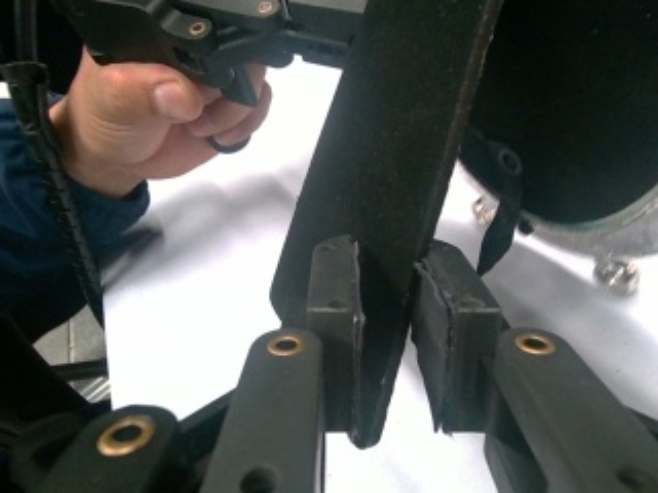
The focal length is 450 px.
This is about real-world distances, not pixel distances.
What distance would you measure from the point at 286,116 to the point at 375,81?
0.24 m

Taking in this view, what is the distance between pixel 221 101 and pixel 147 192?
118 mm

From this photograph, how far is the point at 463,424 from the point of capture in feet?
0.24

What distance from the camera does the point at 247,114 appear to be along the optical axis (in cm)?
22.4

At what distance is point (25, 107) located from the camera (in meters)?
0.23

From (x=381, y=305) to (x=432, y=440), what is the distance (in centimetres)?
6.8

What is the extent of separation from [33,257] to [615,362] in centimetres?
31.7

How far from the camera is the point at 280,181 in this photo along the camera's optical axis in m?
0.28

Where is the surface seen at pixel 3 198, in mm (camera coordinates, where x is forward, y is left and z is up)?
(268, 191, 28)

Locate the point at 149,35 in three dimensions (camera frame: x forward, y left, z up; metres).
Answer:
(0.154, 0.061, 0.072)

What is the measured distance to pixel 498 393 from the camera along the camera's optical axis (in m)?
0.07

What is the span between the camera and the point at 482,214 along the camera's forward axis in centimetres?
18.4

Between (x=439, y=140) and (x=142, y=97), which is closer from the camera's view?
(x=439, y=140)

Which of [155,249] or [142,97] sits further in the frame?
[155,249]

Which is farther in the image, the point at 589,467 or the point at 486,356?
the point at 486,356

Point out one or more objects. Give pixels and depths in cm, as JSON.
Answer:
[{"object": "flat black handle", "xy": [395, 185], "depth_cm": 9.3}]

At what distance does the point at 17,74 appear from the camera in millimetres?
219

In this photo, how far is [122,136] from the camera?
8.02 inches
